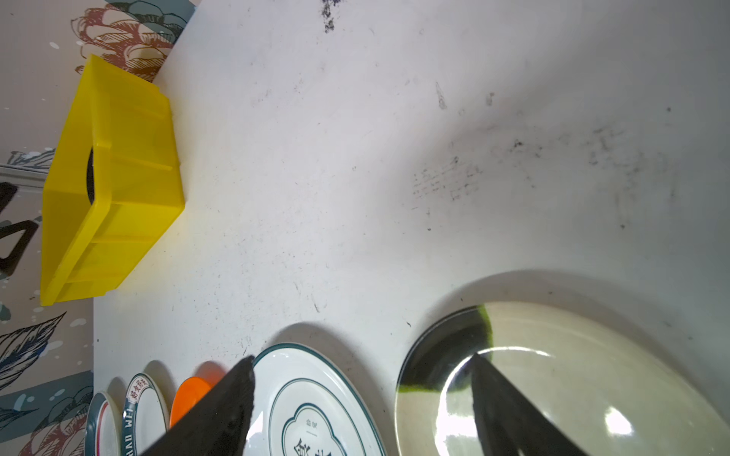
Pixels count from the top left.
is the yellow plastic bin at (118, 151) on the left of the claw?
Yes
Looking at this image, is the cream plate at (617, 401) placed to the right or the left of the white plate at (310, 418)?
Right
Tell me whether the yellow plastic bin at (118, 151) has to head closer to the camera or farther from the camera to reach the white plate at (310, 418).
Closer
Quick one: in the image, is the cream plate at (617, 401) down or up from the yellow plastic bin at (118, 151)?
Down
